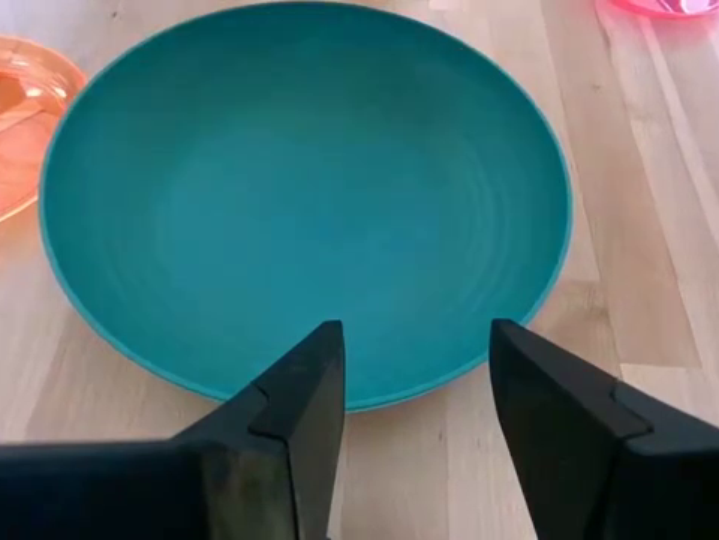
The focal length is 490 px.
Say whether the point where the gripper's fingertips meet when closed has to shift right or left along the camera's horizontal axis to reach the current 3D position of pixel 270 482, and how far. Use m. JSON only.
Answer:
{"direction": "left", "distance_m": 0.022}

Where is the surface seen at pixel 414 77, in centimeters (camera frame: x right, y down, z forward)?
(3.2, -11.1, 28.0)

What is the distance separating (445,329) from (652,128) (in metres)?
0.237

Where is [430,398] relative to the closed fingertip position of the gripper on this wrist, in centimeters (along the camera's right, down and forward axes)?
(2.2, 4.2, 12.3)

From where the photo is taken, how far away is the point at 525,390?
8.4cm

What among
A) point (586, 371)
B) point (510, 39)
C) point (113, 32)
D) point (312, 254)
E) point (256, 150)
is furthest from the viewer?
point (510, 39)

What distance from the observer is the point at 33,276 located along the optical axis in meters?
0.246

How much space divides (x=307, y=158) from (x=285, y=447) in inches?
9.50

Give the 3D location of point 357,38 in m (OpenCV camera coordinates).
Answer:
(-0.001, -0.133, 0.280)

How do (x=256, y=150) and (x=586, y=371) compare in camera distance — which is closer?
(x=586, y=371)

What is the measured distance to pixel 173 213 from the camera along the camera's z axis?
254 millimetres

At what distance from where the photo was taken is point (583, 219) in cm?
29.3

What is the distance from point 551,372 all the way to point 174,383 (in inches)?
5.65

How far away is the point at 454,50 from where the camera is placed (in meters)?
0.267

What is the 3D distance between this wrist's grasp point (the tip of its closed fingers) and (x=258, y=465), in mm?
62

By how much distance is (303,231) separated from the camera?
10.26 inches

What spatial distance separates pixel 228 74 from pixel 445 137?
0.130 meters

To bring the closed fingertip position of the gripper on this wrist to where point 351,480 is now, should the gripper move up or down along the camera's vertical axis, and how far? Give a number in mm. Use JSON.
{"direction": "down", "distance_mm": 73}

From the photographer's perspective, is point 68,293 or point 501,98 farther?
point 501,98

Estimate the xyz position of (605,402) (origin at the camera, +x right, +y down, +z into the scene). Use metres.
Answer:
(0.034, 0.018, 0.067)

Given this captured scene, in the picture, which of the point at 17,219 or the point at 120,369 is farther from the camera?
the point at 17,219

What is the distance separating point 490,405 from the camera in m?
0.233

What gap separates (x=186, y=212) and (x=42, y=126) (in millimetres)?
119

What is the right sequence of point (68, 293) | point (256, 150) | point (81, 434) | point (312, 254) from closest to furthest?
point (68, 293), point (81, 434), point (312, 254), point (256, 150)

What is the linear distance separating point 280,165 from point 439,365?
148mm

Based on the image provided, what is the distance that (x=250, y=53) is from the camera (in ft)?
0.927

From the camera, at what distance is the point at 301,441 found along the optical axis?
6.7cm
